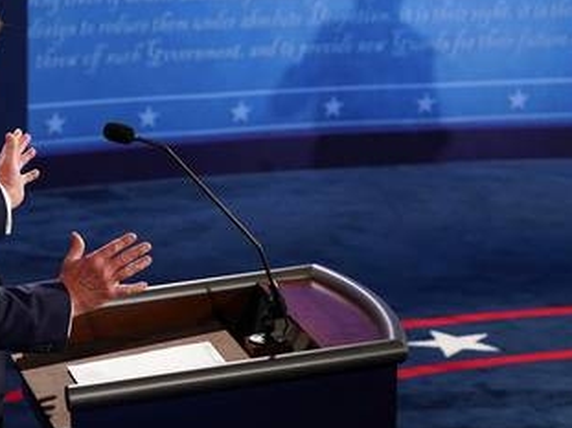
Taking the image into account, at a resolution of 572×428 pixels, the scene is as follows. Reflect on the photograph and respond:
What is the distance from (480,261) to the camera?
790 cm

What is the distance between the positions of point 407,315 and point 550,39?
3154mm

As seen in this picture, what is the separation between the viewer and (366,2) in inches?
377

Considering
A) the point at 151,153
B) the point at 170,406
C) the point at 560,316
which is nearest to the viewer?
the point at 170,406

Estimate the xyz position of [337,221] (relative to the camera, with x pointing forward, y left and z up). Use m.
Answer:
(8.53, -0.22, -0.03)

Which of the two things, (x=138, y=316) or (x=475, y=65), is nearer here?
(x=138, y=316)

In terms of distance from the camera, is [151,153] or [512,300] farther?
[151,153]

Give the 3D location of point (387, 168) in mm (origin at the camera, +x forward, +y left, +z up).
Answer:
(9667, -493, 224)

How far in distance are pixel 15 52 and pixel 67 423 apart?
5507mm

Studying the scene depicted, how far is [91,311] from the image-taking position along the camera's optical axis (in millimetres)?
3574

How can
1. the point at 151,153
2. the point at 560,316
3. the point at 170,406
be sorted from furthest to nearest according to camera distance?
the point at 151,153 → the point at 560,316 → the point at 170,406

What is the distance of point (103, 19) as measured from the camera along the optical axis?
9.07m

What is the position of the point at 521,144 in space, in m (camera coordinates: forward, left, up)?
(9.86, -1.17, 0.35)

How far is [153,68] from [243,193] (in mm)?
741

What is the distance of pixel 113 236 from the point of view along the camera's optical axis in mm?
8253

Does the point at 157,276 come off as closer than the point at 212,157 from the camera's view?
Yes

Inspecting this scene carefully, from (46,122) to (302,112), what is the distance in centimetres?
128

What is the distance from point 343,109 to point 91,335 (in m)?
6.01

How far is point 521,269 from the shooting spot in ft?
25.6

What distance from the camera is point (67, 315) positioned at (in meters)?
3.28

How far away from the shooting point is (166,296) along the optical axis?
3728 mm

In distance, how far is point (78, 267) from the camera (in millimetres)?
3297

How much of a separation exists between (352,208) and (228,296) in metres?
5.04
